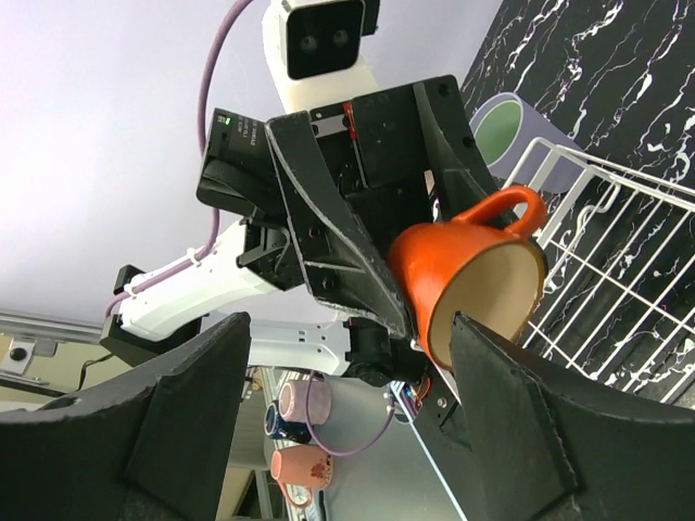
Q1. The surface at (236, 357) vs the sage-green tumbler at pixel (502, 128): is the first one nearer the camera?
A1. Yes

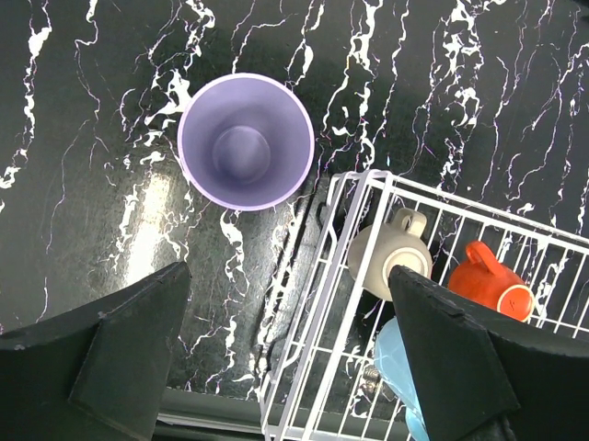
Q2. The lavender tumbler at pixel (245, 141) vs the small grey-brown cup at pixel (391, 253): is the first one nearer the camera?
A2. No

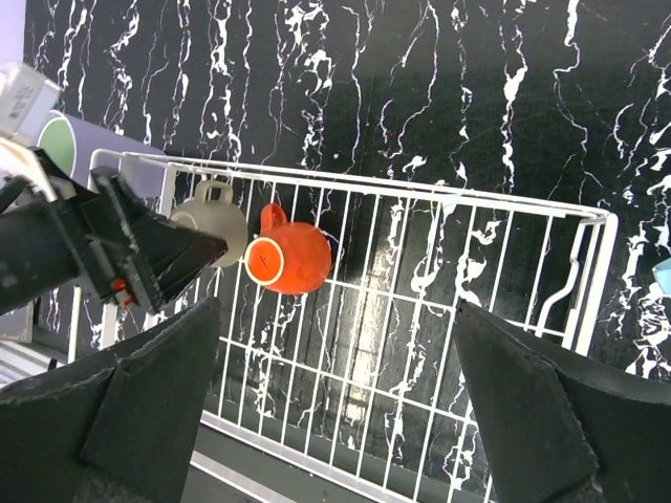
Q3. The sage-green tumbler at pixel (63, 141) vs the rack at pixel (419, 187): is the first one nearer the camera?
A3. No

